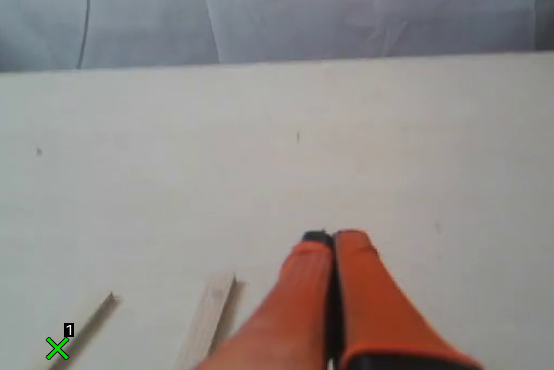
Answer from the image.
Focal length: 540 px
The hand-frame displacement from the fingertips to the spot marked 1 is 171mm to the left, 174mm down and 168mm forward.
